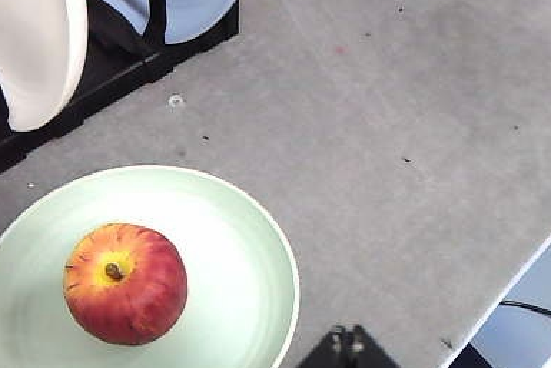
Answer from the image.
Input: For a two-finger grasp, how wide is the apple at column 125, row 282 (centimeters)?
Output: 6.8 cm or so.
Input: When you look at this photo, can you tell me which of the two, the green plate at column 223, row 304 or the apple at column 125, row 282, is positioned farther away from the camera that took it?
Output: It would be the green plate.
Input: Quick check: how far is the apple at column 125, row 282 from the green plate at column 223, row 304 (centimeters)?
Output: The distance is about 8.2 cm.
